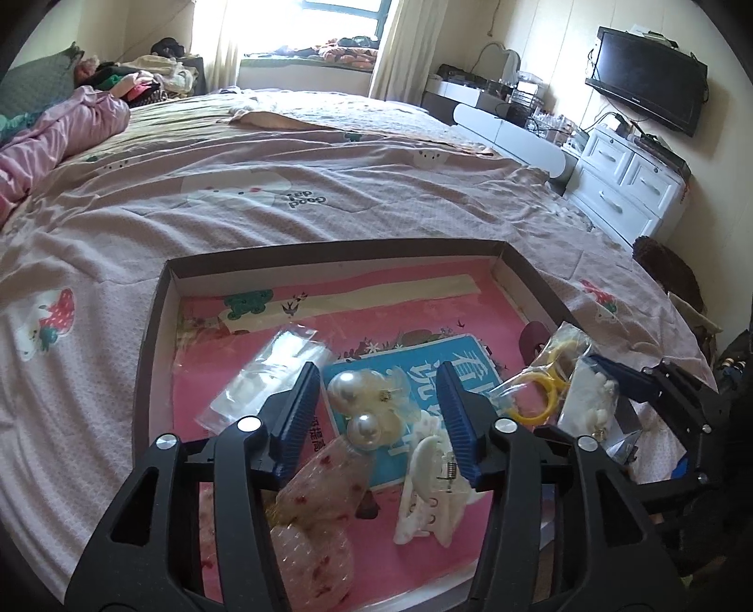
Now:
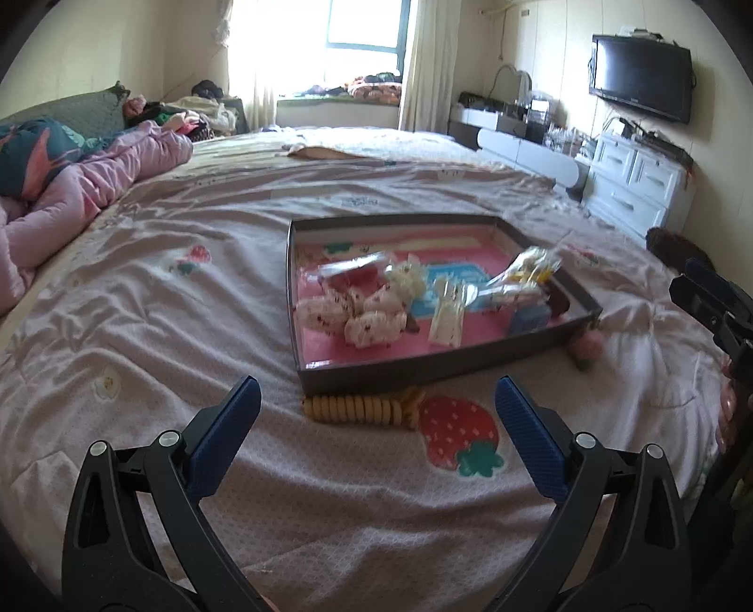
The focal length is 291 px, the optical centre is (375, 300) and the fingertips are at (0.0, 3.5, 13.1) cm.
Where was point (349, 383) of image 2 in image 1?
out of view
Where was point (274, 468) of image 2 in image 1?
out of view
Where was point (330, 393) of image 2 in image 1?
out of view
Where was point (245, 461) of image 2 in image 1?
out of view
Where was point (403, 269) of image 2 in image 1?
[359, 381]
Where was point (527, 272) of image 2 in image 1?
[560, 376]
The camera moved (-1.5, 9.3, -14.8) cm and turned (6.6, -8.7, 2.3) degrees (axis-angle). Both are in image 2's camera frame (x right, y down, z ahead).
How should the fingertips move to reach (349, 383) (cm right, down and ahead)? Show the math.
Same point in image 1: out of view, so can't triangulate
Depth by eye ≈ 18.0 cm
Right of the camera ≈ -1.7 cm
Down from the camera ≈ 5.4 cm
From the fingertips = (right, down, depth) − fingertips = (-1.7, 5.4, 18.0) − (0.0, 3.5, 13.1) = (-1.7, 1.9, 4.9) cm
Between the fingers? no
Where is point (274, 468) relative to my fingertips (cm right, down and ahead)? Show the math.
Same point in image 1: out of view, so can't triangulate
Depth by eye ≈ 13.7 cm
Right of the camera ≈ -5.8 cm
Down from the camera ≈ 9.5 cm
From the fingertips = (right, down, depth) − fingertips = (-5.8, 9.5, 13.7) − (0.0, 3.5, 13.1) = (-5.8, 6.0, 0.6) cm
Between the fingers? no
